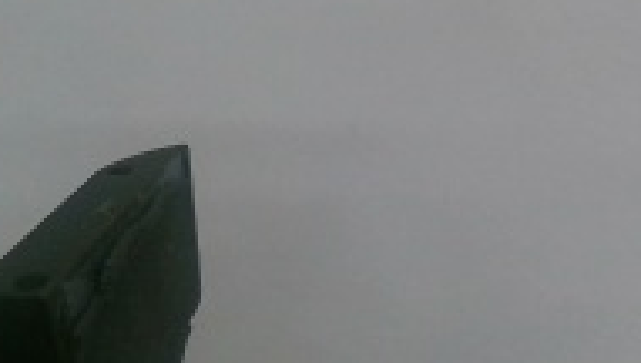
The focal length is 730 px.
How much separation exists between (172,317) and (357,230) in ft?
0.309

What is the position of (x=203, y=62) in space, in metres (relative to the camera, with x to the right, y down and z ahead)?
(-0.033, -0.034, 0.211)

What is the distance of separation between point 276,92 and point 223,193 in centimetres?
3.8

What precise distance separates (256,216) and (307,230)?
0.013 meters

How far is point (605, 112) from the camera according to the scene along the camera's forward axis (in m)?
0.218

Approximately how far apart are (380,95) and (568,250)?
69 mm

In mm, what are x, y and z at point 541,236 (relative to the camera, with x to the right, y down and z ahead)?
(58, 15, 187)

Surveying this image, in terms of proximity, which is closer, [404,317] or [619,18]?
[404,317]

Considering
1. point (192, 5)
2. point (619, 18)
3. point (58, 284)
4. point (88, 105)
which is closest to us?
point (58, 284)

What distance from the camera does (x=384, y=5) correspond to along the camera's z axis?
23.6cm

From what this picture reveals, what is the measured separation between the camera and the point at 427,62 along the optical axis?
22.2 cm

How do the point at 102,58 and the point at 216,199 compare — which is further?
the point at 102,58

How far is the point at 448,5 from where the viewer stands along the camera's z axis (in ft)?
0.786

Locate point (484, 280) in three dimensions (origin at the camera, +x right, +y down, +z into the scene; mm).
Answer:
(41, 24, 177)

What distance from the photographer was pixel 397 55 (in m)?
0.222

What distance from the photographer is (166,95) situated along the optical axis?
0.201 m

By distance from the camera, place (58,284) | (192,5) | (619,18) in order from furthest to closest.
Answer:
(619,18) → (192,5) → (58,284)

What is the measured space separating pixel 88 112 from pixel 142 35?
0.106 feet

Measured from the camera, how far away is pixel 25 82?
0.198 metres

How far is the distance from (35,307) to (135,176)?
0.088ft

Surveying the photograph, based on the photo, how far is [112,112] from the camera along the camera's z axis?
195mm

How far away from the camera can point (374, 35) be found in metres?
0.227

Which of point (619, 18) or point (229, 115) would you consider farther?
point (619, 18)
